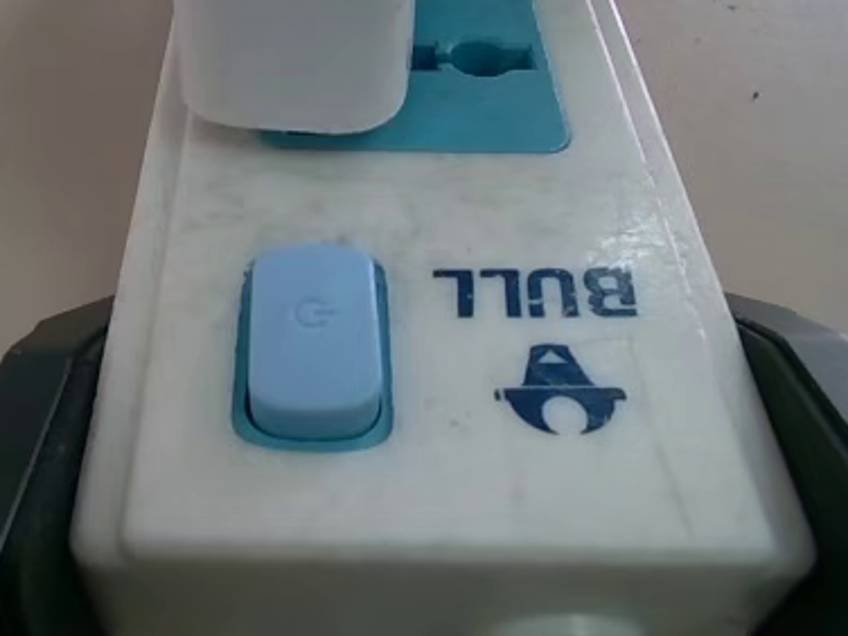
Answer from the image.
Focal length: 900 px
> If the arm must approach the pale blue switch from the side without crossing over the blue socket in the image, should it come from the left or right?
Left
> Suppose a calibration error shifted a marker from the pale blue switch to the blue socket. In which direction is the shift, right or left?
Right
